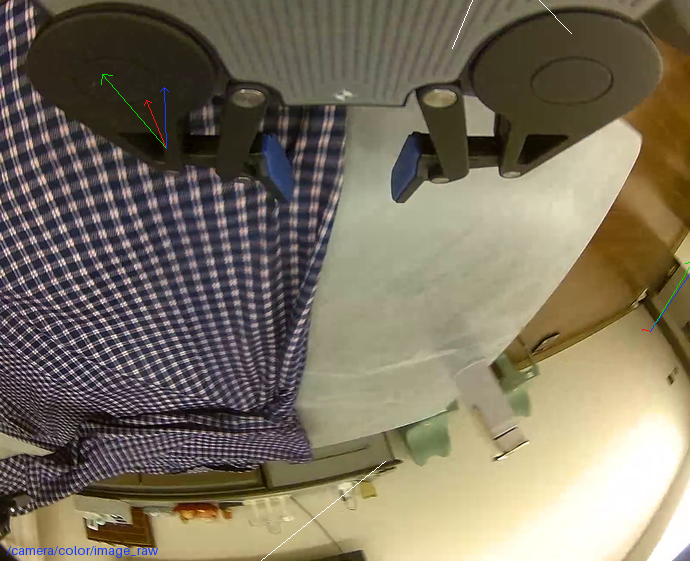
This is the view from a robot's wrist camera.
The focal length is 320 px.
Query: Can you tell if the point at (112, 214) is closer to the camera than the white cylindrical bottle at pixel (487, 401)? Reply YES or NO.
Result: YES
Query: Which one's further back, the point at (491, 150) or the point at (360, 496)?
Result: the point at (360, 496)
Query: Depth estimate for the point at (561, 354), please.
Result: roughly 2.598 m
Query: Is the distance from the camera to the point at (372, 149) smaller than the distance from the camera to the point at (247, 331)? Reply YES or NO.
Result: YES
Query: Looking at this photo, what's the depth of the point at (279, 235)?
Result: roughly 0.188 m
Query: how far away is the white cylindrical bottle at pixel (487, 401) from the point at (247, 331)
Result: roughly 0.370 m
